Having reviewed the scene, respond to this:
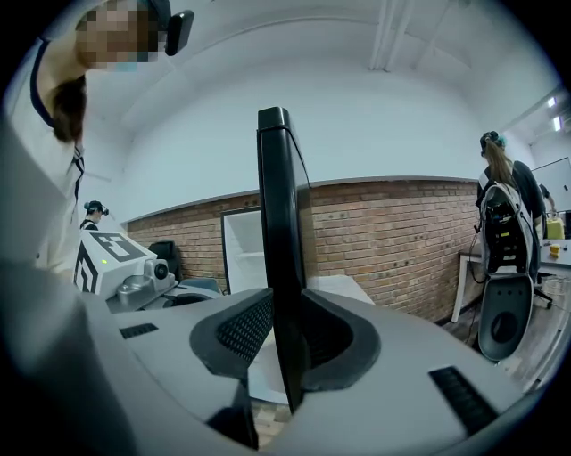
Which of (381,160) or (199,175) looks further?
(199,175)

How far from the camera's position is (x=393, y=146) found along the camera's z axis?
788mm

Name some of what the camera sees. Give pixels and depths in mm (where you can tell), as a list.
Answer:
- person [533,192]
- brick wall [393,240]: 867 mm

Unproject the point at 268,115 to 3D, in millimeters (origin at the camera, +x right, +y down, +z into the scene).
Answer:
(-18, -114, 119)

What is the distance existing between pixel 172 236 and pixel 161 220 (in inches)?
12.51

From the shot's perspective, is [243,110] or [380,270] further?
[243,110]

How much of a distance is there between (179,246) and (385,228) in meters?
1.891

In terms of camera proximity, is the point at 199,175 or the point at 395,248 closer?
the point at 395,248

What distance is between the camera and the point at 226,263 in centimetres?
61.0

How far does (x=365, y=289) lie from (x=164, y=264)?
3.758 feet

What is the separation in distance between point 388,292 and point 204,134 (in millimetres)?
2143

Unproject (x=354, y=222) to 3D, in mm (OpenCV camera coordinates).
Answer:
(502, -13, 929)

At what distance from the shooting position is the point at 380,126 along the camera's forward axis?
2.652 feet

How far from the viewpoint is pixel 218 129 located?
1.041 m

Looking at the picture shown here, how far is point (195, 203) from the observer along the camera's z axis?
1.071m

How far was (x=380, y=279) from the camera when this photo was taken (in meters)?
0.862

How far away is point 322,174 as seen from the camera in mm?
868

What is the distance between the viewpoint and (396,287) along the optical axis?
0.829 metres
